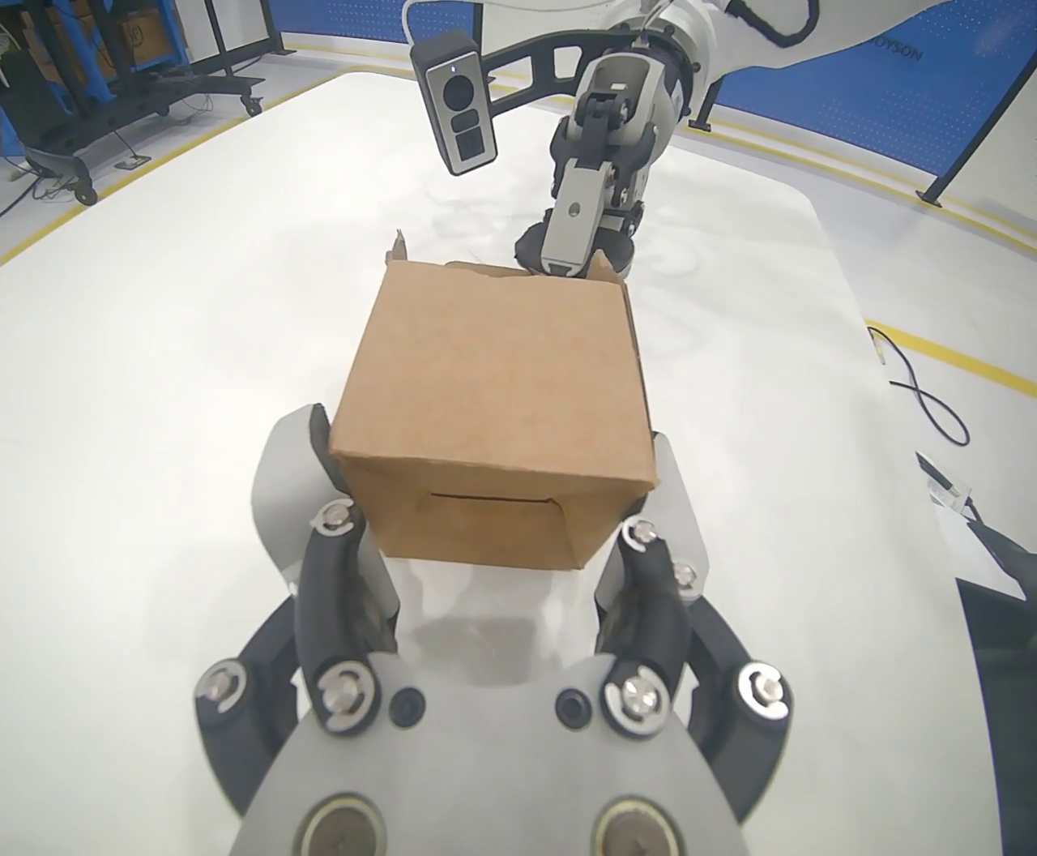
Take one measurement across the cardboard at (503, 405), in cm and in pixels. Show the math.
Real size ≈ 8.1 cm
Opposite edges: (344, 390), (648, 420)
Apparent size = √((648 - 344)² + (420 - 390)²) = 305 px
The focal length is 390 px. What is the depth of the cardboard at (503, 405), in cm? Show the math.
Distance from the camera = focal length · real size / apparent size = 390 · 8.1 / 305 = 10.4 cm
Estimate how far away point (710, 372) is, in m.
0.242
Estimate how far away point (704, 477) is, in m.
0.196
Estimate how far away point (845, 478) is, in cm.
20.8
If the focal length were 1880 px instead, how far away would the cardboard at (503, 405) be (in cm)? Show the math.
Distance from the camera = focal length · real size / apparent size = 1880 · 8.1 / 305 = 49.9 cm
